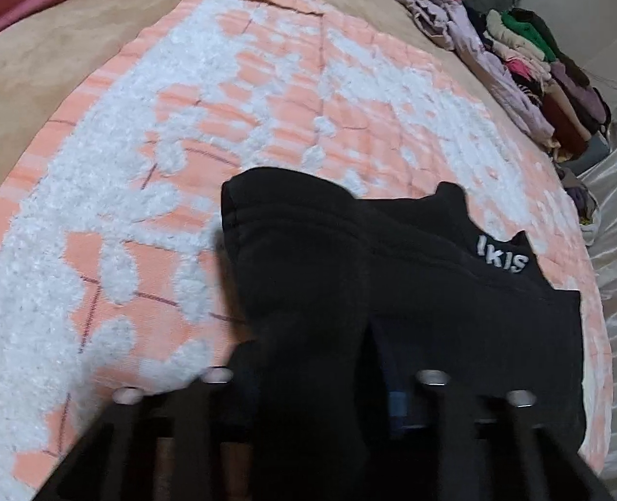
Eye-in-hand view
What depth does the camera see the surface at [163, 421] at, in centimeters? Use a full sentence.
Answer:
In this image, the depth of the surface at [163, 421] is roughly 6.3 centimeters.
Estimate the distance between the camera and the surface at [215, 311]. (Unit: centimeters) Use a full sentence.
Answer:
The range from the camera to the surface at [215, 311] is 11.9 centimeters.
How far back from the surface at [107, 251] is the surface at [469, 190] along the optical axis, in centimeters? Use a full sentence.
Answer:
The extra depth of the surface at [469, 190] over the surface at [107, 251] is 15.9 centimeters.
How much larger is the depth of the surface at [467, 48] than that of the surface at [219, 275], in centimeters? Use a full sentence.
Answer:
Subtracting the depth of the surface at [219, 275] from that of the surface at [467, 48] gives 44.5 centimeters.
